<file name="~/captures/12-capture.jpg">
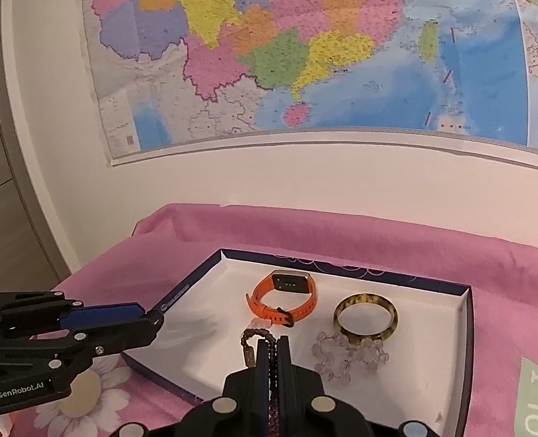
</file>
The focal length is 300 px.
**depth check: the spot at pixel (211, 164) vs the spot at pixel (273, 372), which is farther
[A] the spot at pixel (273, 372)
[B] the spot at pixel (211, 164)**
[B]

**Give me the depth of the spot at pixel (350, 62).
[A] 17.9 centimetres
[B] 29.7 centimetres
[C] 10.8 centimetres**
[B]

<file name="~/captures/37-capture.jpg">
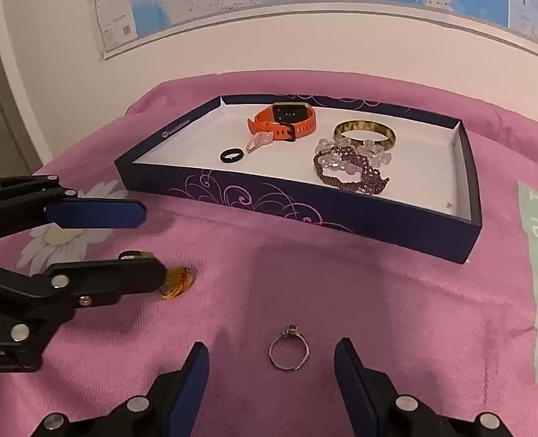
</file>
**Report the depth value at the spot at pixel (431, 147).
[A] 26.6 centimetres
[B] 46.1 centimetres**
[A]

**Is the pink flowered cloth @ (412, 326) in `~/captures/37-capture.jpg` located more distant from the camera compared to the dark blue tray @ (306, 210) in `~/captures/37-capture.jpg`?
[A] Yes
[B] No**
[B]

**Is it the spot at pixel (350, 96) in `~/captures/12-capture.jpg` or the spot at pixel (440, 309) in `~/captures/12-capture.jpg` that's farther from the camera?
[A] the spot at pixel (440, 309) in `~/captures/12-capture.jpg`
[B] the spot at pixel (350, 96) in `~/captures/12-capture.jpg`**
[B]

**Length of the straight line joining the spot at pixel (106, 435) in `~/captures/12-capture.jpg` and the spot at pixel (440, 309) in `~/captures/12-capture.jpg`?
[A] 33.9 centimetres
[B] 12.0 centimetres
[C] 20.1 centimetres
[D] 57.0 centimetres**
[A]

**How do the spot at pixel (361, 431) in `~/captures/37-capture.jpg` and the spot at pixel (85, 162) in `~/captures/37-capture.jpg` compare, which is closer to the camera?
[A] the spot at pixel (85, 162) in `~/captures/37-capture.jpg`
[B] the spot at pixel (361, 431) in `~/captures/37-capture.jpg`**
[B]

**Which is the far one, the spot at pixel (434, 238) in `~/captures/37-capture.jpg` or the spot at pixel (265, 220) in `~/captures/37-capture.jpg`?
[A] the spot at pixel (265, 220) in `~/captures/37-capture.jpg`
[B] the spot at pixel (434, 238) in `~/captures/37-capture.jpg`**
[A]

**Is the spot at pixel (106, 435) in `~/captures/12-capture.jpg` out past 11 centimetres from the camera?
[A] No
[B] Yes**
[B]

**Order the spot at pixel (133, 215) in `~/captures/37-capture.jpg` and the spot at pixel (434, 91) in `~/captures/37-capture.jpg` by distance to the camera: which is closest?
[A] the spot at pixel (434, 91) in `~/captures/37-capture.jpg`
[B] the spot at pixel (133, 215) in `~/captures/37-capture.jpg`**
[B]

